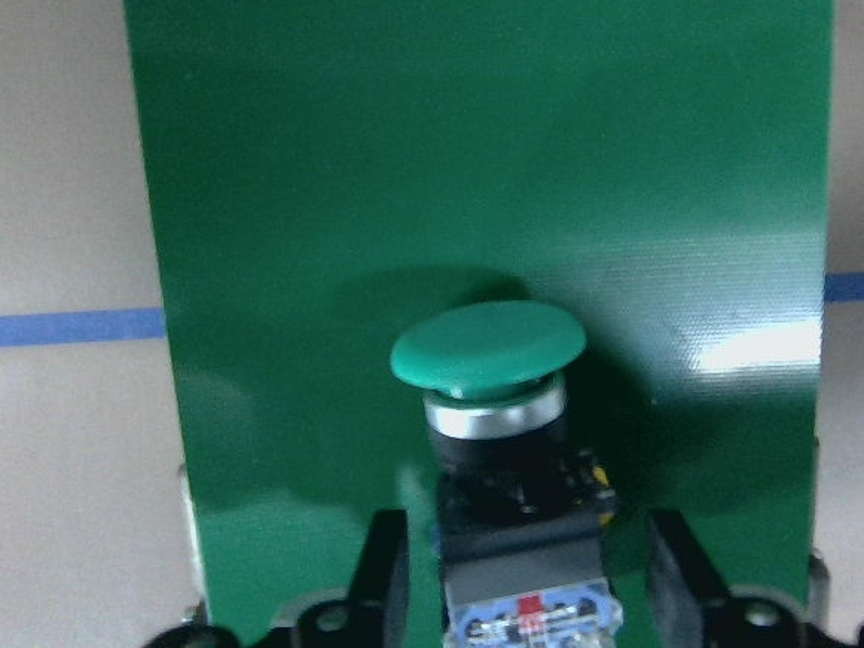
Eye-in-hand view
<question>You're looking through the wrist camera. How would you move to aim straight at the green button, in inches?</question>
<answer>left by 0.5 / up by 1.9</answer>
